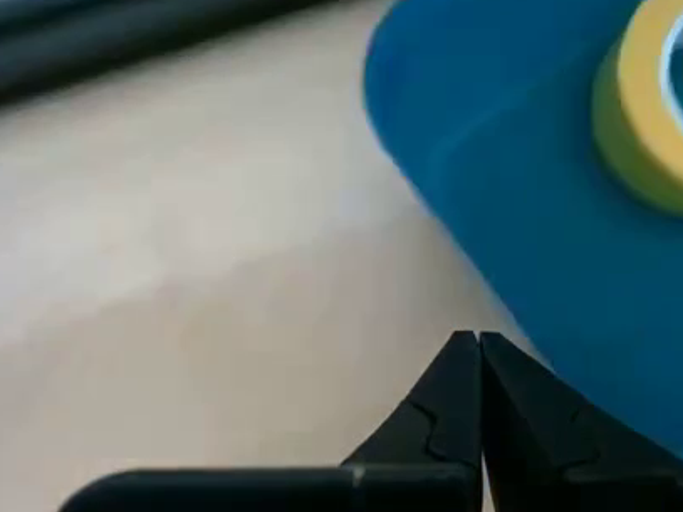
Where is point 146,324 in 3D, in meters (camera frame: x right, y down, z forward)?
(-0.053, 0.019, 0.160)

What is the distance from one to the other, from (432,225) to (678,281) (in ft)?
0.228

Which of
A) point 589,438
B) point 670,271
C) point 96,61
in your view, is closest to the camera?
point 589,438

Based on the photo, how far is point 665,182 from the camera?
0.401 feet

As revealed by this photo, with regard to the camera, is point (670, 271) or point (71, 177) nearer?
point (670, 271)

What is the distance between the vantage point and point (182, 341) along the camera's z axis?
0.519 feet

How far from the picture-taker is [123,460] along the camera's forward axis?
0.157m

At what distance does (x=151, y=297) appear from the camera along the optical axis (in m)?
0.161

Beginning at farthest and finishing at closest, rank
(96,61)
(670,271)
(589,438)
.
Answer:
(96,61) > (670,271) > (589,438)

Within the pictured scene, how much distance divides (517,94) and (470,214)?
0.120 feet

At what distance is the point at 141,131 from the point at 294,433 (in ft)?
0.316

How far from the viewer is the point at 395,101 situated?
15.3cm

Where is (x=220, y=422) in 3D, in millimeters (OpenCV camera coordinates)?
(-32, 45, 154)

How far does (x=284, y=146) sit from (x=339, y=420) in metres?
0.078

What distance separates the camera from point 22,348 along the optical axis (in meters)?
0.165

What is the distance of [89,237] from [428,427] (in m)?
0.131

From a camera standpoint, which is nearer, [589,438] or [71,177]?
[589,438]

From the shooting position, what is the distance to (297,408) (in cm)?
15.1

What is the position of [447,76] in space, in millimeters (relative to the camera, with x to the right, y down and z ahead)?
(30, -51, 151)

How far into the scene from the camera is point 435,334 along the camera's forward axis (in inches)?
5.78

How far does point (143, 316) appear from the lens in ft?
0.527

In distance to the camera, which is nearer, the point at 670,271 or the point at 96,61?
the point at 670,271

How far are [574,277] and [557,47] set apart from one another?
6.6 cm
